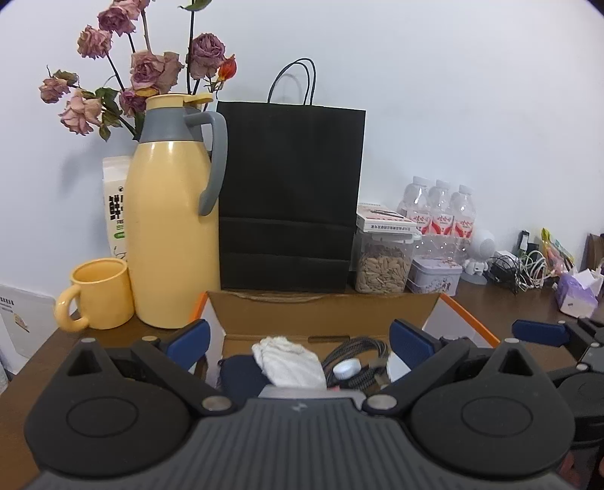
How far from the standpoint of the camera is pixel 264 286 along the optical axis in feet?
1.661

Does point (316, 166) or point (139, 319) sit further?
point (316, 166)

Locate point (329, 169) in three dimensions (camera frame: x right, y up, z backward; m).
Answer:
(0.048, 0.135, -0.451)

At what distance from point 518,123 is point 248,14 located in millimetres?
732

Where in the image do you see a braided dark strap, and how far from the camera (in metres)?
(359,349), 0.281 metres

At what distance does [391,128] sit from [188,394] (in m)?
0.609

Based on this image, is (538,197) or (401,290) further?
(538,197)

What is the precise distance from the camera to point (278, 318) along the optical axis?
349 mm

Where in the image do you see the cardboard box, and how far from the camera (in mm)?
(325, 311), 353 mm

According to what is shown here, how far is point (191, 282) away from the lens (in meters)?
0.350

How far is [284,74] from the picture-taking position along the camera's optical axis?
48.9cm

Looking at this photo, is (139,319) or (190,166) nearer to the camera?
(190,166)

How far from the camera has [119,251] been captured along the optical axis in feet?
1.303

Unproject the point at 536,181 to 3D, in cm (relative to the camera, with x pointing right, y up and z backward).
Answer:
(69.9, 20.7, -59.6)

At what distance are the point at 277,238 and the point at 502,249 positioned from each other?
644 millimetres

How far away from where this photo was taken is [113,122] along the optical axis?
13.96 inches

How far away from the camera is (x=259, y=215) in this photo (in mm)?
473

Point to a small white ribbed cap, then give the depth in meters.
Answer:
[347, 368], 0.259 meters

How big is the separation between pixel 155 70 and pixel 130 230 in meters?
0.223

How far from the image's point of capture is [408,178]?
0.580 metres
